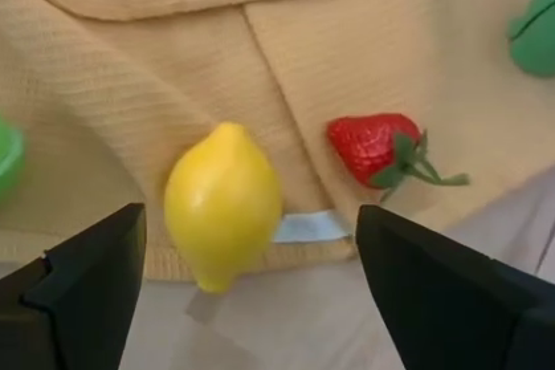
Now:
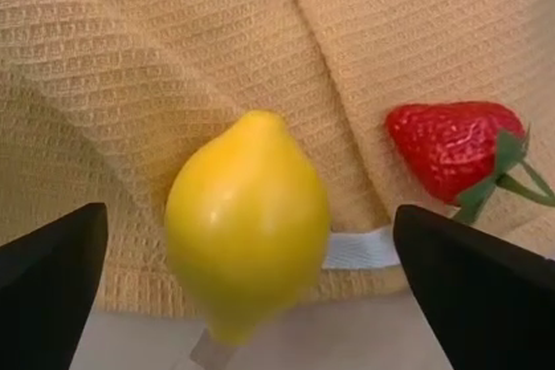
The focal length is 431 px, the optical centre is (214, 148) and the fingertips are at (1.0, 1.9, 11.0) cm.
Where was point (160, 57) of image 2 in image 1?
[159, 87]
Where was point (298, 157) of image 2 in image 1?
[259, 158]
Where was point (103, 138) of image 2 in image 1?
[120, 145]
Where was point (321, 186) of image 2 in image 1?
[276, 178]
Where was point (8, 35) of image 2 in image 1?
[56, 75]
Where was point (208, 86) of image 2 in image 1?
[193, 107]
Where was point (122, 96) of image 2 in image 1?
[133, 114]
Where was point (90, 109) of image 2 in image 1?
[110, 124]
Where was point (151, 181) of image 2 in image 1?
[154, 175]
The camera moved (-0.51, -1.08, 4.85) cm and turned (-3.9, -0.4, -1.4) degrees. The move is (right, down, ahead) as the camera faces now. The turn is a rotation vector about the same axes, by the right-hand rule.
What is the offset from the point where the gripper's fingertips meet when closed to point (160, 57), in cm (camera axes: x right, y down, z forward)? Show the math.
Match in image 1: (159, 87)
Lens distortion: small
Corrected for the turn = (159, 87) rotated by (3.9, 0.4, 1.4) degrees = (163, 55)
Shift in x = 163 − 160 = 3 px, too small to triangulate
Depth ≈ 11.6 cm
Right of the camera = (x − centre x) × depth ÷ focal length = (160 − 214) × 11.6 ÷ 431 = -1.5 cm
Down from the camera = (y − centre y) × depth ÷ focal length = (57 − 148) × 11.6 ÷ 431 = -2.4 cm
Offset = (right, down, depth) − fingertips = (-1.5, -2.4, 11.6) − (1.0, 1.9, 11.0) = (-2.5, -4.3, 0.6) cm
If I closed now, would that point be between the fingertips? no
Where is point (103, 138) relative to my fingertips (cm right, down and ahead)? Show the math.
Match in image 1: (120, 145)
Lens distortion: small
Corrected for the turn = (120, 145) rotated by (3.9, 0.4, 1.4) degrees = (123, 113)
Shift in y = 113 − 138 = -25 px
Pixels from centre = 113 − 148 = -35 px
Depth = (focal length × move down − pixels from centre × move ahead) ÷ shift = (431 × (-1.08) − (-35) × 4.85) ÷ (-25) = (-465.48 − (-169.75)) ÷ (-25) = -295.73 ÷ (-25) = 11.8 cm
Right of the camera = (x − centre x) × depth ÷ focal length = (103 − 214) × 11.8 ÷ 431 = -3.0 cm
Down from the camera = (y − centre y) × depth ÷ focal length = (138 − 148) × 11.8 ÷ 431 = -0.3 cm
Offset = (right, down, depth) − fingertips = (-3.0, -0.3, 11.8) − (1.0, 1.9, 11.0) = (-4.0, -2.2, 0.8) cm
If I closed now, would that point be between the fingertips? no
